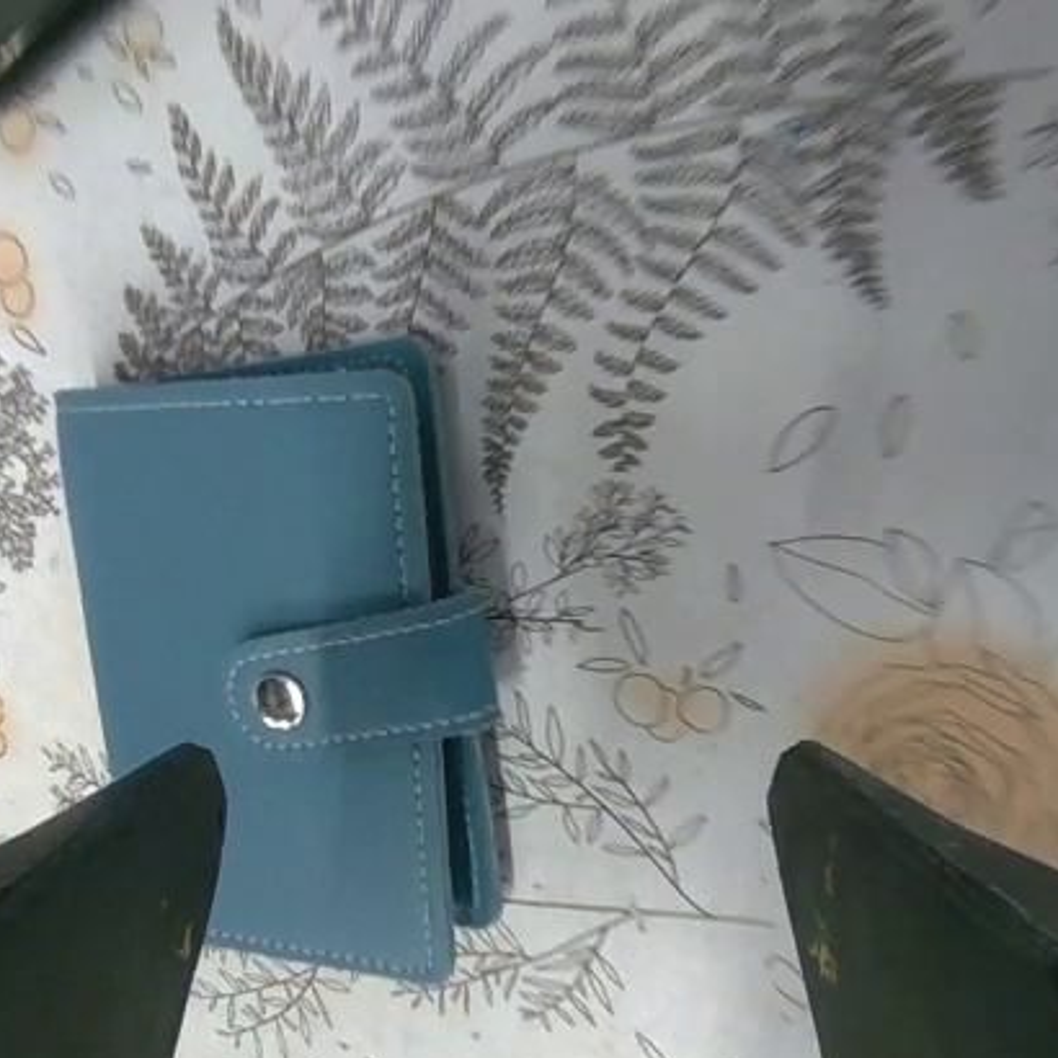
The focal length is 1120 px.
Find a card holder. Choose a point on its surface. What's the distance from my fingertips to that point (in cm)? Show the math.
Where the fingertips would meet: at (494, 769), depth ≈ 14.9 cm
Card holder: at (287, 638), depth ≈ 18.3 cm
Ahead = object depth - fingertip depth = 18.3 - 14.9 = 3.4 cm
Right of the fingertips ≈ -3.4 cm
Down from the fingertips ≈ -1.7 cm
Straight-line distance = √(ahead² + right² + down²) = √(3.4² + (-3.4)² + (-1.7)²) = 5.1 cm
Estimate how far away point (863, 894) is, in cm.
11.3
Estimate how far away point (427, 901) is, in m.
0.19
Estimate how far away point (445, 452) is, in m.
0.19
